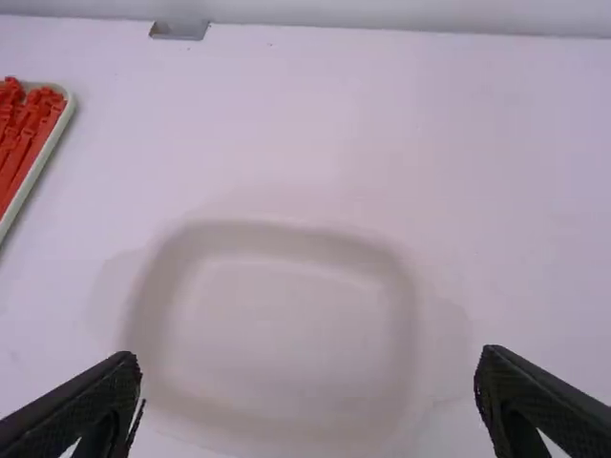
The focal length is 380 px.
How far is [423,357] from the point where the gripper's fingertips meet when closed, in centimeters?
14.3

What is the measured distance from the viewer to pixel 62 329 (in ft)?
0.894

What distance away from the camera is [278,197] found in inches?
12.41

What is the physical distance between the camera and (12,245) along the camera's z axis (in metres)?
0.305

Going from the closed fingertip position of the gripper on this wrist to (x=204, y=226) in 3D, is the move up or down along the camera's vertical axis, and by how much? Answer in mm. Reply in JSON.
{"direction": "up", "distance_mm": 40}

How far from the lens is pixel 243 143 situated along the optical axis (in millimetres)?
343

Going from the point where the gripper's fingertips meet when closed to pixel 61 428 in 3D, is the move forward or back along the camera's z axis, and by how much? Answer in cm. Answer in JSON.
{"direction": "back", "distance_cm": 2.8}

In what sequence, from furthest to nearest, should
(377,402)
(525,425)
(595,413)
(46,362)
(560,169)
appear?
(560,169)
(46,362)
(377,402)
(525,425)
(595,413)

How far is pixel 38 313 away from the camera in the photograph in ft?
0.914

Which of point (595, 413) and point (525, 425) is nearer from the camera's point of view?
point (595, 413)

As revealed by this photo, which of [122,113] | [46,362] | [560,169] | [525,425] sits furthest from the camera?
[122,113]

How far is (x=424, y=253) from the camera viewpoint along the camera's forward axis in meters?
0.287

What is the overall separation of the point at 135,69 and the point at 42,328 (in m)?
0.274

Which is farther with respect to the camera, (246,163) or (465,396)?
(246,163)

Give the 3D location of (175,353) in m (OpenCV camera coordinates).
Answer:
(-0.091, 0.083, 0.257)

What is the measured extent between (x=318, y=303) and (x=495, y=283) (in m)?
0.131

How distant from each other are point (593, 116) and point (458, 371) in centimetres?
27.3

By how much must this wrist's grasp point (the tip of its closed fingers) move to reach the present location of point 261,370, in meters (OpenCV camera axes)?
(-0.031, 0.057, 0.156)

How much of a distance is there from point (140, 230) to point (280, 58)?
229mm

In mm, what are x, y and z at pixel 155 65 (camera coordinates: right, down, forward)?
(-162, -180, 397)

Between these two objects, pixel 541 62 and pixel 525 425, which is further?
pixel 541 62

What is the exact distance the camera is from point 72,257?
0.979ft

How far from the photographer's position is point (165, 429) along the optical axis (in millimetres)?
206

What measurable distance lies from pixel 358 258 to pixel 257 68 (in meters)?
0.241

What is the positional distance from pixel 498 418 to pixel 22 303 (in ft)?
1.073

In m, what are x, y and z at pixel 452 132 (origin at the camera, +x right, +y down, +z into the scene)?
(0.132, -0.092, 0.339)

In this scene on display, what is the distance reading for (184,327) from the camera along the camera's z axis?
0.871 feet
